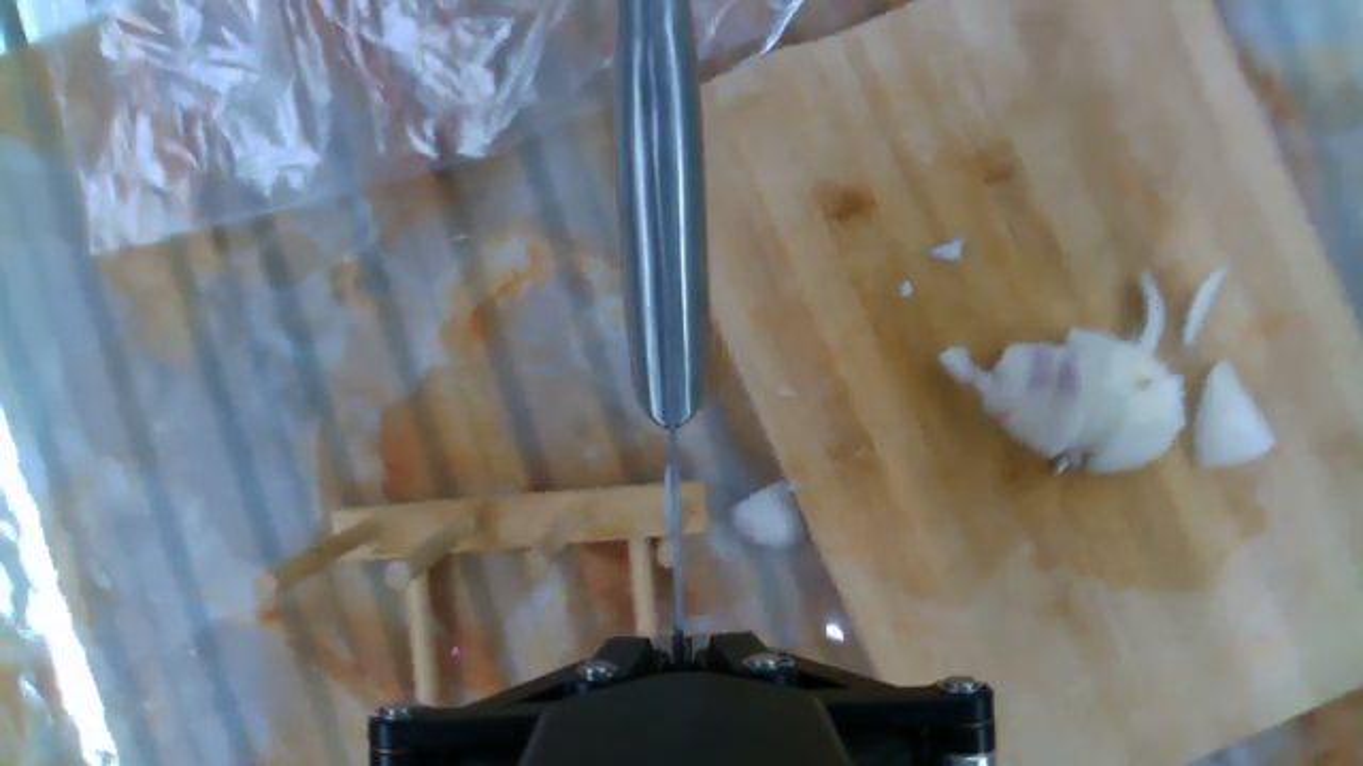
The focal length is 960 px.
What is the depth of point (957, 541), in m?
0.388
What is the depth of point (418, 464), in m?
0.409
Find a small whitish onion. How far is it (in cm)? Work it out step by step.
Location: (1232, 435)
Edges: (1202, 392), (1245, 463)
Apparent span = sqrt((1245 - 1202)^2 + (463 - 392)^2) = 83 px
True span: about 3.4 cm
Depth = focal length * true span / apparent span = 960 * 3.4 / 83 = 39.3 cm
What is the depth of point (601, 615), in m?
0.406
